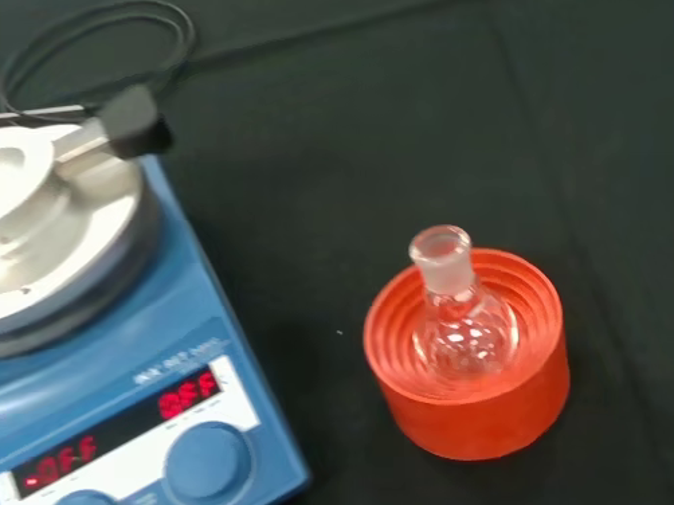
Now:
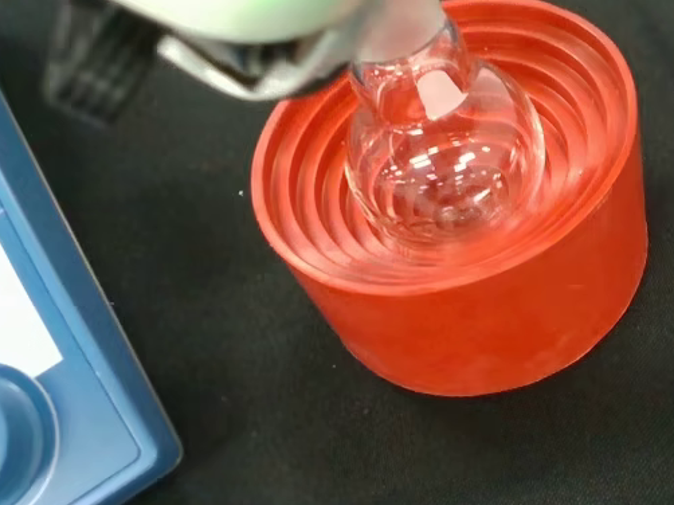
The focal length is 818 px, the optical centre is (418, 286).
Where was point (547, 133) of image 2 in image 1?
[518, 325]
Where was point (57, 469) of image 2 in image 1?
[254, 479]
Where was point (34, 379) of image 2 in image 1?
[243, 433]
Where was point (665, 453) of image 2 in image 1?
[566, 496]
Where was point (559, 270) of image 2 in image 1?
[518, 398]
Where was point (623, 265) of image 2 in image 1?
[552, 397]
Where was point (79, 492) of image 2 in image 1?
[264, 493]
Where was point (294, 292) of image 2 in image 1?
[371, 395]
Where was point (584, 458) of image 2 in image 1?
[526, 497]
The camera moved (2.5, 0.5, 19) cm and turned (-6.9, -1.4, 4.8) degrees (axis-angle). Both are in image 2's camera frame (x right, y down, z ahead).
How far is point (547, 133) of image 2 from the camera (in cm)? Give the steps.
In image 1: (518, 325)
Lens distortion: small
With the camera's turn undone = (518, 325) rotated by (6.9, 1.4, -4.8) degrees = (537, 217)
Parallax in y = 217 − 133 = 84 px
Pixels from centre = 217 − 286 = -69 px
Depth = (focal length × move down − pixels from centre × move ahead) / parallax = (818 × 0.5 − (-69) × 19) / 84 = (409 − (-1311)) / 84 = 1720 / 84 = 20.5 cm
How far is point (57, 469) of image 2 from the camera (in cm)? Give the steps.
In image 1: (254, 479)
Lens distortion: small
With the camera's turn undone = (254, 479) rotated by (6.9, 1.4, -4.8) degrees = (290, 389)
Parallax in x = 290 − 57 = 233 px
Pixels from centre = 290 − 418 = -128 px
Depth = (focal length × move right − pixels from centre × move ahead) / parallax = (818 × 2.5 − (-128) × 19) / 233 = (2045 − (-2432)) / 233 = 4477 / 233 = 19.2 cm
